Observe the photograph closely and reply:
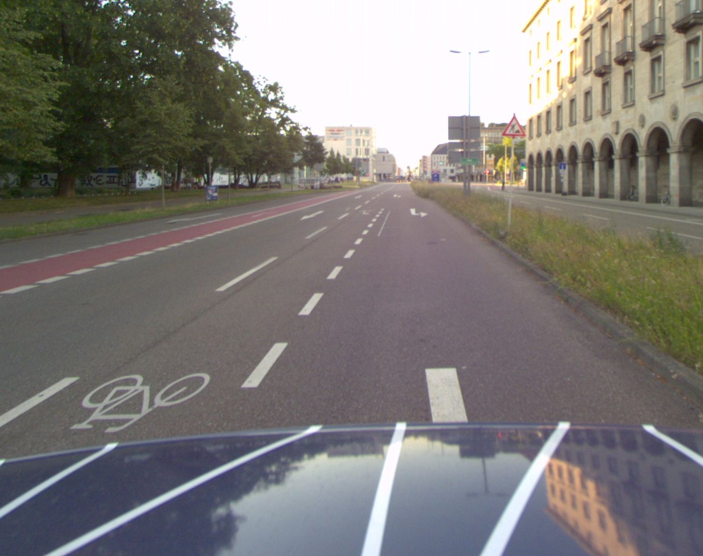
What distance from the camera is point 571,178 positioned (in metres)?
41.2

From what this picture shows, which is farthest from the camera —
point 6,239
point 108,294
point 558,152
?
point 558,152

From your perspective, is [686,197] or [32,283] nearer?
[32,283]

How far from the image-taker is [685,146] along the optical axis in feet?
76.0

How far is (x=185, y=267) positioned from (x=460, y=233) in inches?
290

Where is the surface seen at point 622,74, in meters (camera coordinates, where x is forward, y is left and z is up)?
(28.87, -18.37, 13.52)

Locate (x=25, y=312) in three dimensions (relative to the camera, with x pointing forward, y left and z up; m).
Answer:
(7.15, 4.30, -0.36)

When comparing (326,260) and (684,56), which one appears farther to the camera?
(684,56)

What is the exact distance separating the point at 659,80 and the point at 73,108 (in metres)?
32.3

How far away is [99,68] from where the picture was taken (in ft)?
74.6

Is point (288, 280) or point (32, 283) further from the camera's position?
point (32, 283)

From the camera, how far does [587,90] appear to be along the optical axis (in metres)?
35.0

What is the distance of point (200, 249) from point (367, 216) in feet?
30.3

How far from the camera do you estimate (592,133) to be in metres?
35.0

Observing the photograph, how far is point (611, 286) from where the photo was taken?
568 centimetres

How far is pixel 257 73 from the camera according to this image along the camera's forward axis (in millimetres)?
62601

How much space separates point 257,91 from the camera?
187 ft

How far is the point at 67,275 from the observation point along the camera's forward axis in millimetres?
9727

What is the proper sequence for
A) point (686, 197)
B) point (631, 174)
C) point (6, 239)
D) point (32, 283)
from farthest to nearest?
1. point (631, 174)
2. point (686, 197)
3. point (6, 239)
4. point (32, 283)

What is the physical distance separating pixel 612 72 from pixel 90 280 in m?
34.5

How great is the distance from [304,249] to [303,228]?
5.07 metres

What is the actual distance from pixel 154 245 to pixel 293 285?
724 centimetres

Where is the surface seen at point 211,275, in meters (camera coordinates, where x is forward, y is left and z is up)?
(9.24, 2.49, 0.13)
